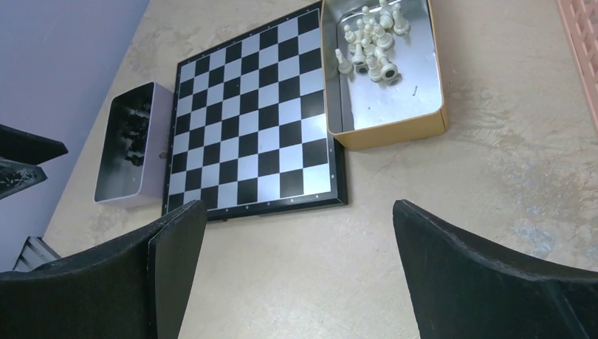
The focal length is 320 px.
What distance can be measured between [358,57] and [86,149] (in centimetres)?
58.0

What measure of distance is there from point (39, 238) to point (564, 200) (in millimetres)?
855

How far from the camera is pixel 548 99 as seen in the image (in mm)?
290

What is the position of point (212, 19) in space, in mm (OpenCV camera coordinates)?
(-153, -264, 567)

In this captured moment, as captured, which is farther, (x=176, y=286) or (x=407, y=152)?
(x=407, y=152)

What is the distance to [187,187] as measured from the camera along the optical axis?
455 millimetres

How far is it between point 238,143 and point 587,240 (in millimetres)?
372

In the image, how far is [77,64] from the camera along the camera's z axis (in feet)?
2.096

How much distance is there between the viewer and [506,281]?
67 millimetres

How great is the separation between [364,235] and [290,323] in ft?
0.415

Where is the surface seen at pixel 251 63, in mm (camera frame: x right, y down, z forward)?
(-69, -153, 464)

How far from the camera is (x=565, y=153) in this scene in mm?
273

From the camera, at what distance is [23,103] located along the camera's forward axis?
0.585 meters

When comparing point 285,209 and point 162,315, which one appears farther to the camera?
point 285,209

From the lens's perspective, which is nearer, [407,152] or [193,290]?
[407,152]

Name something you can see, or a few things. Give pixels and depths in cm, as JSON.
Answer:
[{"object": "tray", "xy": [388, 135], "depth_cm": 32.5}]

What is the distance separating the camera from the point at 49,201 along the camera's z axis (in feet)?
2.147

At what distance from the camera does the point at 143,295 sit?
92 mm
